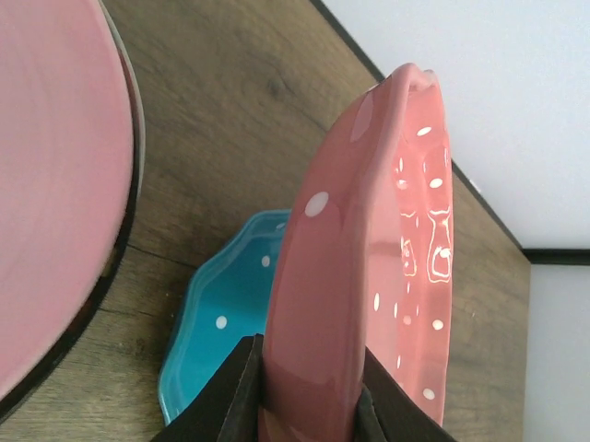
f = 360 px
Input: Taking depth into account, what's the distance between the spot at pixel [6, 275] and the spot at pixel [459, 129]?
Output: The distance is about 18.4 in.
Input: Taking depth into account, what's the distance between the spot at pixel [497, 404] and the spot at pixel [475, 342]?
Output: The distance is about 5.8 in.
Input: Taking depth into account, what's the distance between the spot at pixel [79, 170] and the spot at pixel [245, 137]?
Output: The distance is about 5.1 in.
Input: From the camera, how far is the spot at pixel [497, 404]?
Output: Somewhere near 22.4 in.
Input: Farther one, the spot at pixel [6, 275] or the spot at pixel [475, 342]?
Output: The farther one is the spot at pixel [475, 342].
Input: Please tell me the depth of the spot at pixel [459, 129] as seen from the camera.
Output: I'd say 17.7 in.
